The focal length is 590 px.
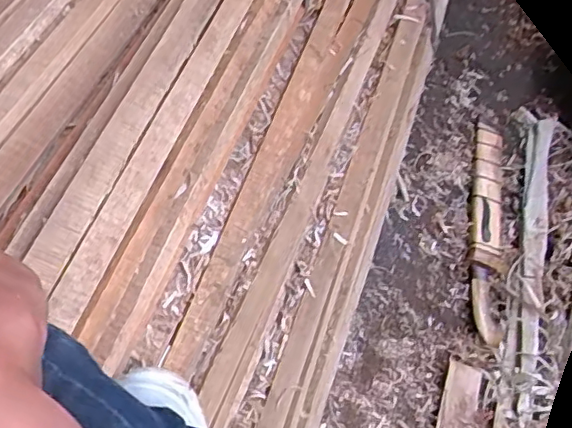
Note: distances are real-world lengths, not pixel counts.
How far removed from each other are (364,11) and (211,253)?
451mm

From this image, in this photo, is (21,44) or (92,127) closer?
(92,127)

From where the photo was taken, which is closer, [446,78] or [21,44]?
[21,44]

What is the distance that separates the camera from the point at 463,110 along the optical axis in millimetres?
1190

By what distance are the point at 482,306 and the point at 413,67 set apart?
42.4cm

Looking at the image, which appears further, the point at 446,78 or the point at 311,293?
the point at 446,78

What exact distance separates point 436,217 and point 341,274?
1.194 ft

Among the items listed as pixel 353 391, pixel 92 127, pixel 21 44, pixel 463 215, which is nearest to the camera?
pixel 92 127

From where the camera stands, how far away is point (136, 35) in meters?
0.694

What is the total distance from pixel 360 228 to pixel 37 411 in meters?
0.692

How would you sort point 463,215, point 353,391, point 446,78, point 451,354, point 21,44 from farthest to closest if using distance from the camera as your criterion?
point 446,78 > point 463,215 > point 451,354 > point 353,391 > point 21,44

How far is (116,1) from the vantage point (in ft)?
2.287

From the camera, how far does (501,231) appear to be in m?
1.130

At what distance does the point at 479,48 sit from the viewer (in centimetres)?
126.4

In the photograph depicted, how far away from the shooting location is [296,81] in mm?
785

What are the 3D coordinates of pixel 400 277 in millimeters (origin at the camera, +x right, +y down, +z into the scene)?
(188, 104, 975)

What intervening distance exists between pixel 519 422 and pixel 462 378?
9.9cm

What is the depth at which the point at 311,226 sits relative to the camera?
774 mm

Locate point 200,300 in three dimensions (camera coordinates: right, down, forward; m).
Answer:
(-0.092, 0.093, 0.637)

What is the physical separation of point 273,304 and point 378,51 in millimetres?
436

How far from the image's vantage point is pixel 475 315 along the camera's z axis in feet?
3.328

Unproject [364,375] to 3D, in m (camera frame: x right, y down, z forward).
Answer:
(0.119, 0.244, 0.900)

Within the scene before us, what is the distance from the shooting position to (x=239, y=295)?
671mm
